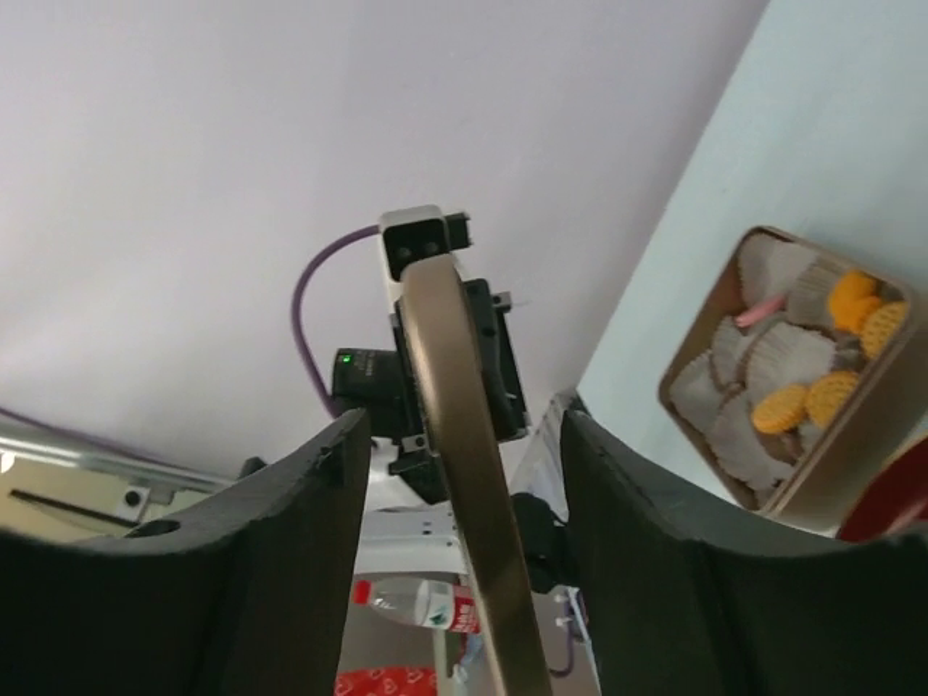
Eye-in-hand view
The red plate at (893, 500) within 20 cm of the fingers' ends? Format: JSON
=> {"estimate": false}
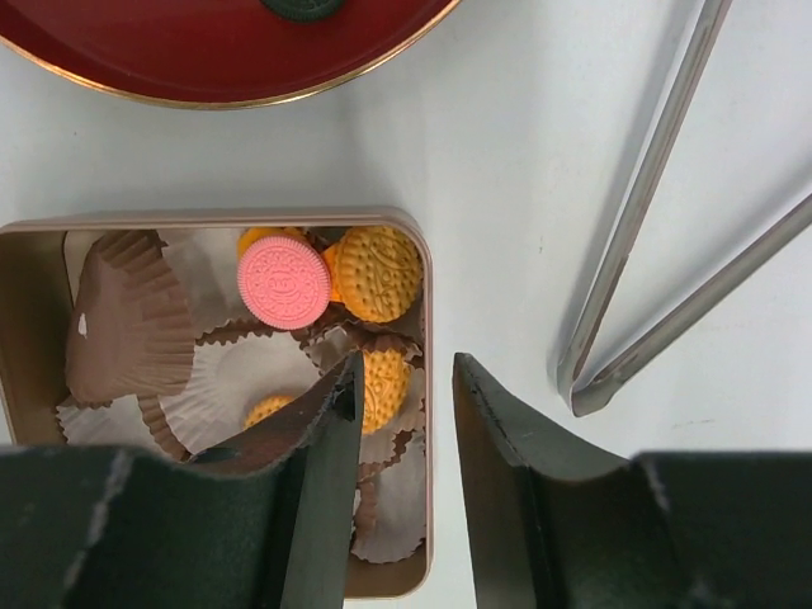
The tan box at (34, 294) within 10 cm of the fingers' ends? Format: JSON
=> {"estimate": false}
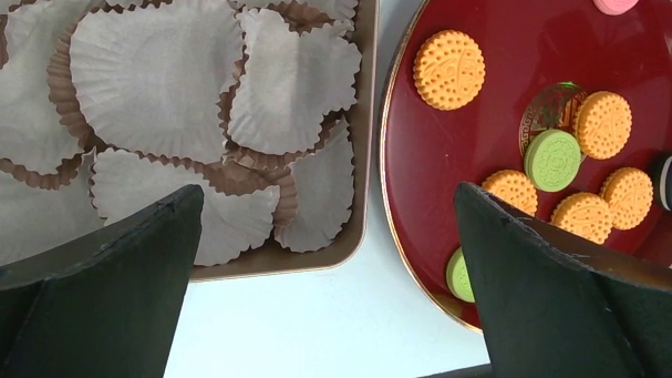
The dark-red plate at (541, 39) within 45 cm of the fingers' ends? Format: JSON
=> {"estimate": true}
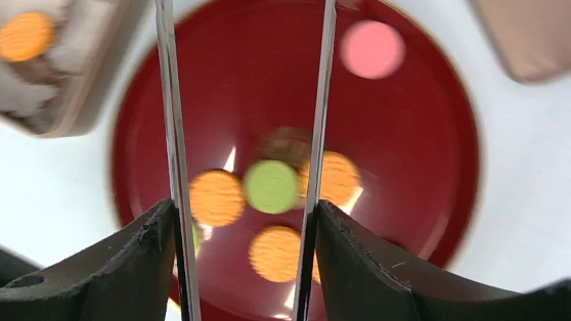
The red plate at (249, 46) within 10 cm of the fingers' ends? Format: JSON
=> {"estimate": false}
